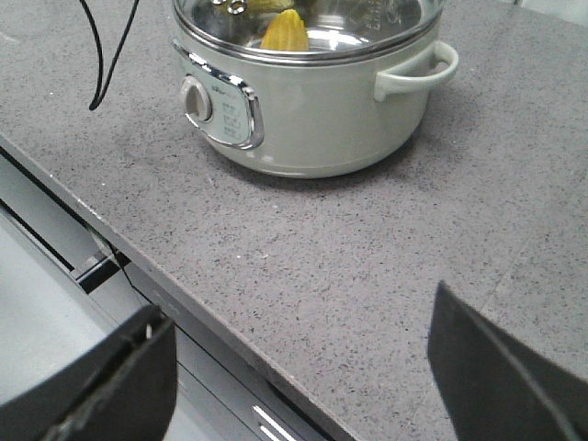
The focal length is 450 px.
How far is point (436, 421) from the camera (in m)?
0.29
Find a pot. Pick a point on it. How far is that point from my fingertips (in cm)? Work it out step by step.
Where the fingertips would meet: at (302, 333), depth ≈ 11.7 cm
Pot: at (323, 110), depth ≈ 35.3 cm
Forward = object depth − fingertip depth = 35.3 − 11.7 = 23.6 cm
Right of the fingertips ≈ 2.3 cm
Down from the fingertips ≈ -10.9 cm
Straight-line distance = √(forward² + right² + down²) = √(23.6² + 2.3² + (-10.9)²) = 26.1 cm
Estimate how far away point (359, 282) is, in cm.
36.1
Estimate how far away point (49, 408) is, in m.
0.07
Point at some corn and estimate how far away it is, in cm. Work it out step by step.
Position in the image: (287, 31)
Edges: (266, 30), (305, 30)
Apparent span = 305 − 266 = 39 px
Real span ≈ 3.8 cm
Distance from the camera = focal length × real span / apparent span = 450 × 3.8 / 39 = 43.8 cm
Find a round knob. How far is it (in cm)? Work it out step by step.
Position in the image: (195, 96)
Edges: (188, 75), (202, 121)
Apparent span = √((202 − 188)² + (121 − 75)²) = 48 px
Real span ≈ 4.0 cm
Distance from the camera = focal length × real span / apparent span = 450 × 4.0 / 48 = 37.5 cm
